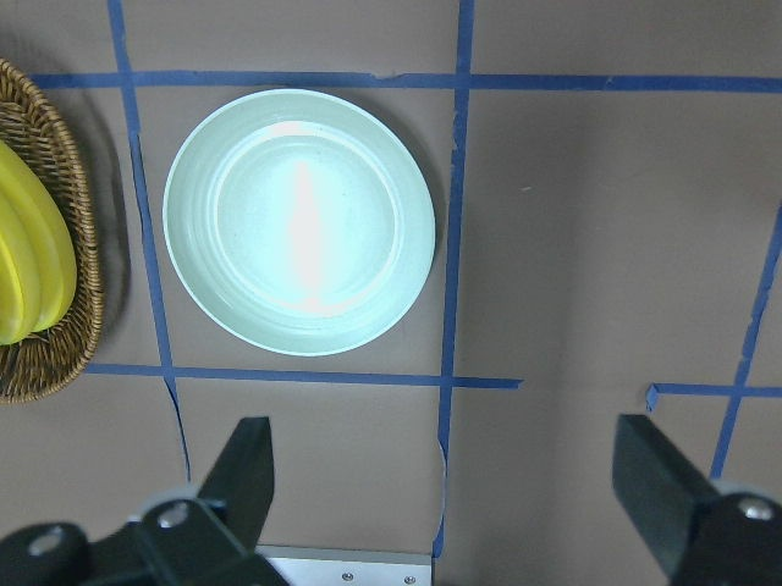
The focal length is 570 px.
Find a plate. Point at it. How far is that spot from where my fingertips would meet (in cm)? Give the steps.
Where the fingertips would meet: at (441, 430), depth ≈ 15.9 cm
Plate: at (299, 216), depth ≈ 42.6 cm
Forward = object depth − fingertip depth = 42.6 − 15.9 = 26.7 cm
Right of the fingertips ≈ -8.6 cm
Down from the fingertips ≈ -9.5 cm
Total distance = √(forward² + right² + down²) = √(26.7² + (-8.6)² + (-9.5)²) = 29.6 cm
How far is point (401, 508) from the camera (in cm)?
52.8
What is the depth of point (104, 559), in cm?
9.7
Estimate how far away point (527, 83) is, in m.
0.391
